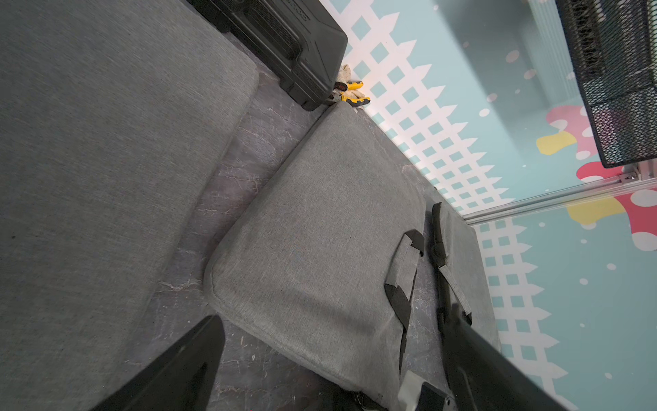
Operator: depth from camera for the spot at (93, 109)
Tell me briefly.
Robot: Somewhere near 183 mm.
Operator: Let me know the depth of the spot at (526, 155). Tell me briefly.
Robot: Looks like 632 mm.
Operator: Tell me by how much the spot at (462, 120) is farther from the camera than the spot at (250, 170). Tell me briefly.
Robot: The spot at (462, 120) is 287 mm farther back.
Operator: How far back from the lens is the spot at (275, 171)? Tell me briefly.
Robot: It's about 330 mm away.
Operator: The spot at (509, 229) is how far from the camera? Tell me briefly.
Robot: Maybe 774 mm.
Operator: how far is it the spot at (462, 120) to the spot at (553, 318)
Tell me briefly.
Robot: Estimated: 538 mm.
Operator: Roughly how far is the spot at (526, 155) from the spot at (250, 170) in the actual scene? Tell me briefly.
Robot: 730 mm or so.
